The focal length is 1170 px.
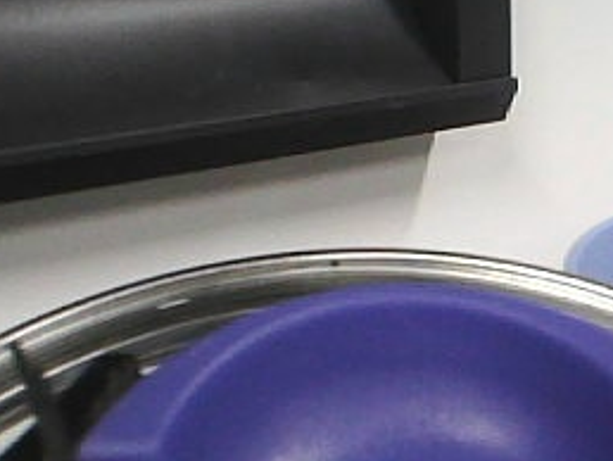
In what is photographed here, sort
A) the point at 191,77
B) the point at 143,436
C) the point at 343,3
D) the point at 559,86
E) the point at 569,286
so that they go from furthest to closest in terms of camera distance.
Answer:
the point at 559,86 → the point at 343,3 → the point at 191,77 → the point at 569,286 → the point at 143,436

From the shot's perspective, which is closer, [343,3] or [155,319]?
[155,319]

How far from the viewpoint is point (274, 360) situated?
0.360ft

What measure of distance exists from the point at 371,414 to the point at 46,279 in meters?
0.476

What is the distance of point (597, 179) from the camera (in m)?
0.706

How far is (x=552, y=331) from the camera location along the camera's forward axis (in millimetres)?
109

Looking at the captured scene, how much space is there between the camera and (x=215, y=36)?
0.535 metres

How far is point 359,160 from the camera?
0.629 meters

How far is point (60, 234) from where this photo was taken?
56.8cm

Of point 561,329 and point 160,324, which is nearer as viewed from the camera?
point 561,329

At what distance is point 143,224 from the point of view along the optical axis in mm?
584

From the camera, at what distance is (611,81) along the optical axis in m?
0.694

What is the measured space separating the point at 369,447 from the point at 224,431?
0.044 feet

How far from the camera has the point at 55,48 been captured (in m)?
0.503

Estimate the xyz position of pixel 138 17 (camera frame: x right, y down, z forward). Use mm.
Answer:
(-74, -94, 521)

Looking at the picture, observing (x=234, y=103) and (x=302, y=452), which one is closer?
(x=302, y=452)

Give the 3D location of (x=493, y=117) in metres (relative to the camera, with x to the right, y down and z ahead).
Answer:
(0.094, -0.057, 0.586)

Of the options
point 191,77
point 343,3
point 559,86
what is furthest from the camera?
point 559,86

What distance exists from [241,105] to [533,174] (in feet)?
0.734

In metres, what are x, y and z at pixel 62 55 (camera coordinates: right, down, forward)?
(-0.102, -0.074, 0.503)

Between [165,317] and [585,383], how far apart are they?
0.295ft

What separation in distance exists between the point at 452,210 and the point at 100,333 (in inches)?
19.51

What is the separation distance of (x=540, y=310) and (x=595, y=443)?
0.014 m
